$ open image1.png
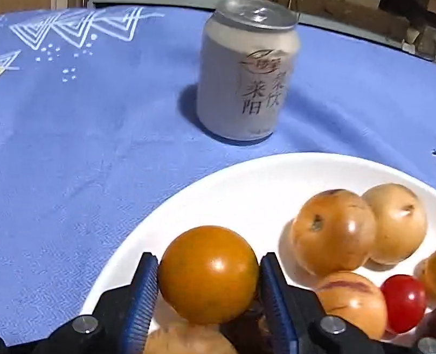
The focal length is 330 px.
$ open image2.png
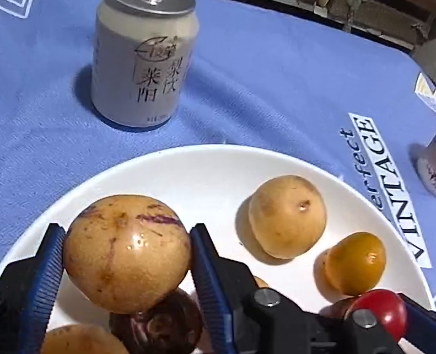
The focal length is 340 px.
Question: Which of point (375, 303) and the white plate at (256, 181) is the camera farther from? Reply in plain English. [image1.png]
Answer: The white plate at (256, 181), it's more distant.

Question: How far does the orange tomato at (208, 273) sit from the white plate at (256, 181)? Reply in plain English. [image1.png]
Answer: approx 0.075 metres

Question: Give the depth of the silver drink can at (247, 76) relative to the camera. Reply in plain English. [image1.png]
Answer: I'd say 0.196 metres.

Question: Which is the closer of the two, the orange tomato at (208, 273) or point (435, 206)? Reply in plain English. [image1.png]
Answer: The nearer one is the orange tomato at (208, 273).

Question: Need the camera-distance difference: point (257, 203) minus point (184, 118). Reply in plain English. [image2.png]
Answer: -0.068 metres.

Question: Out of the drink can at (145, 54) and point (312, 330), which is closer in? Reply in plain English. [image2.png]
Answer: Point (312, 330), I think.

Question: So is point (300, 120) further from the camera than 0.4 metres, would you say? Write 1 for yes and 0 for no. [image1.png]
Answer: 0

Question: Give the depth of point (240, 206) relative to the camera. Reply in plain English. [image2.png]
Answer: Depth: 0.202 metres.

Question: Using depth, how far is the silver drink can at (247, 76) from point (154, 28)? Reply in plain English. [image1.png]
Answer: About 0.177 metres apart.

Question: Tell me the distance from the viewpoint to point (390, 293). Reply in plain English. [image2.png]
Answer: 0.142 metres.

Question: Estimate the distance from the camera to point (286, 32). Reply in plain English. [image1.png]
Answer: It's roughly 0.188 metres from the lens.

